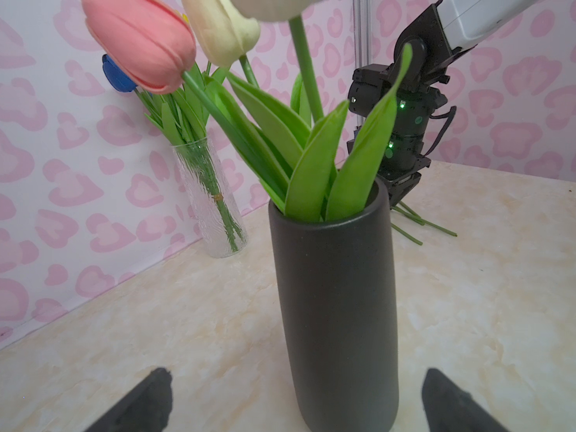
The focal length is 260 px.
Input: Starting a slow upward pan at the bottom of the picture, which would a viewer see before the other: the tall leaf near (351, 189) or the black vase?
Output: the black vase
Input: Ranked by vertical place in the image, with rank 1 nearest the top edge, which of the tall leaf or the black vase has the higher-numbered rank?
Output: the black vase
